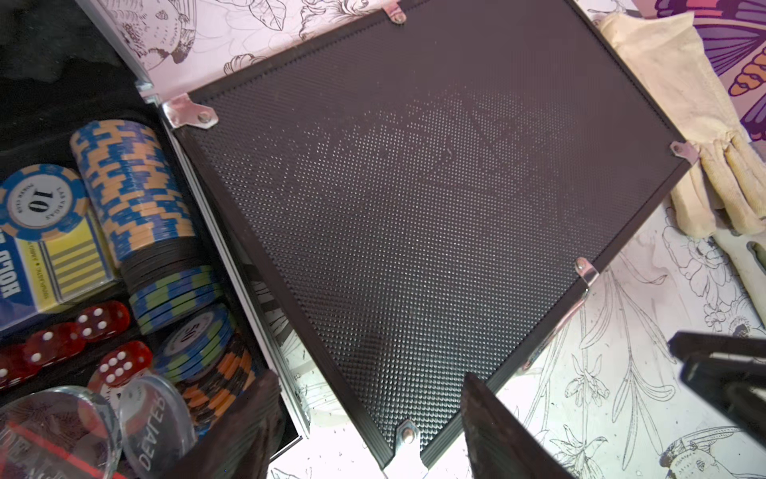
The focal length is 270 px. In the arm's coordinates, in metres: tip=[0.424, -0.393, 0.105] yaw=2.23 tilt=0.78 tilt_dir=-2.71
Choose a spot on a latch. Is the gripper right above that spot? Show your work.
Latch: at (184, 113)
Going straight down, the gripper lands at: (359, 373)
Gap right in the image ≈ -0.085 m
Gap up in the image ≈ 0.109 m
Image right, in the arm's axes = (cos(yaw), sin(yaw)) = (cos(2.23), sin(2.23)) = (-0.612, 0.790)
Image up, in the arm's axes = (-sin(yaw), cos(yaw)) = (-0.790, -0.612)
Move = gap right · image right + gap up · image up = -0.085 · (-0.612, 0.790) + 0.109 · (-0.790, -0.612) = (-0.034, -0.134) m
New position = tip + move = (0.424, -0.393) + (-0.034, -0.134) = (0.390, -0.527) m
Distance to move = √((-0.034)² + (-0.134)²) = 0.138 m
Lined up (within 0.02 m)? 0.138 ≥ 0.02, so no
